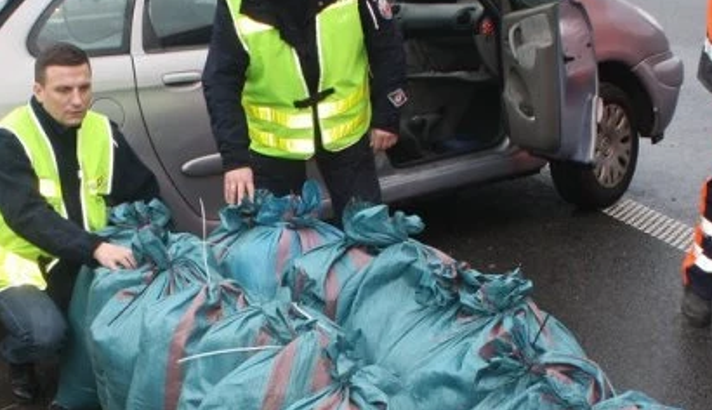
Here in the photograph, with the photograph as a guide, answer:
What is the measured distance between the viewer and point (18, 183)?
4.21 metres

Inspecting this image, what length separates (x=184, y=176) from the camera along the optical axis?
5275 millimetres

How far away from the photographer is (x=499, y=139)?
622 centimetres

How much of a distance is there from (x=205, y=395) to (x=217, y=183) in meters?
2.51

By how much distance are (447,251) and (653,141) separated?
4.83 ft

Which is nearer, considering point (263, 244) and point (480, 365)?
point (480, 365)

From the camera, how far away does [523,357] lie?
2.75 meters

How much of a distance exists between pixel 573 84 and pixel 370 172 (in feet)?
4.28

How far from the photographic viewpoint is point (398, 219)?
12.0 ft

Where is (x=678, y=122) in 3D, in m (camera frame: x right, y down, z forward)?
(2.22, -0.56, 8.97)

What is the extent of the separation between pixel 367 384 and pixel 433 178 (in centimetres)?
339

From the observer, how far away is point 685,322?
5101 millimetres

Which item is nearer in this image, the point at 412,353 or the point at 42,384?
the point at 412,353

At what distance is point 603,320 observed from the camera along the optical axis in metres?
5.16

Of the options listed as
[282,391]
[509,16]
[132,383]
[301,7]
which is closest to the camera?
[282,391]

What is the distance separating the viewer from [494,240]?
6.30 meters

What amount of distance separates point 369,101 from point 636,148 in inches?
99.6

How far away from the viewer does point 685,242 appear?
6.19 meters

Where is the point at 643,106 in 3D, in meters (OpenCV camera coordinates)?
(1.48, -0.50, 6.71)

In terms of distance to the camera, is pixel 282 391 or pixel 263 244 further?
pixel 263 244

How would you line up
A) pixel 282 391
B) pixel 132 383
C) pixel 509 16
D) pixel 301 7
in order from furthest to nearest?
pixel 509 16
pixel 301 7
pixel 132 383
pixel 282 391

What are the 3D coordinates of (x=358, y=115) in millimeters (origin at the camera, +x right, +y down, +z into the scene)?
(6, -323, 4573)

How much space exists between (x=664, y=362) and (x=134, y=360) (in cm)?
219
